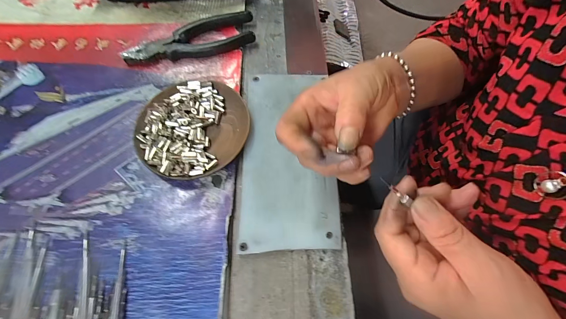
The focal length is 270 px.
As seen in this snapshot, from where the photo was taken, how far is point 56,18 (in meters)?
0.36

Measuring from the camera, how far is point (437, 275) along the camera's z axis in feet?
0.55

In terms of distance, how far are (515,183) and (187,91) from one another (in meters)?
0.32

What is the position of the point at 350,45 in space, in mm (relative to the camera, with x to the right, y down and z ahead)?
(284, -480, 1119)

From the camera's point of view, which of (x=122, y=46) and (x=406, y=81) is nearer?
(x=406, y=81)

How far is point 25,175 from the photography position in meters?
0.27

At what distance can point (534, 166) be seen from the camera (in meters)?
0.21

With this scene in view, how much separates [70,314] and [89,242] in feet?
0.19

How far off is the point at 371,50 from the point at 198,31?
1.10 m

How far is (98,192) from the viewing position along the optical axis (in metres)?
0.26

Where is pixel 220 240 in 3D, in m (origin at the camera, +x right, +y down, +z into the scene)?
(-0.058, 0.074, 0.243)

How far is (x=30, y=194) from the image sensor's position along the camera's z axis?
260mm

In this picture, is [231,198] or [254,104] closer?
[231,198]

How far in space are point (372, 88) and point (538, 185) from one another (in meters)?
0.15

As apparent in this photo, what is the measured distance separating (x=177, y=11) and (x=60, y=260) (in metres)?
0.33

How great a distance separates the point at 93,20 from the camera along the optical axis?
1.186 feet

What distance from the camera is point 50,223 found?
0.25 meters

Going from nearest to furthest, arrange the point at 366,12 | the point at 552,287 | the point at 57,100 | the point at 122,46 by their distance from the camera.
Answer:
the point at 552,287 → the point at 57,100 → the point at 122,46 → the point at 366,12

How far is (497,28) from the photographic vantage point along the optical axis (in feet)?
0.86

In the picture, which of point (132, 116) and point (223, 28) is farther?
point (223, 28)

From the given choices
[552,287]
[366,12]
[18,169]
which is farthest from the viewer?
[366,12]

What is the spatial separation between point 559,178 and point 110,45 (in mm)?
478

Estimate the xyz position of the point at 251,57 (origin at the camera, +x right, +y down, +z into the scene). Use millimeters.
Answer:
(-40, -129, 337)
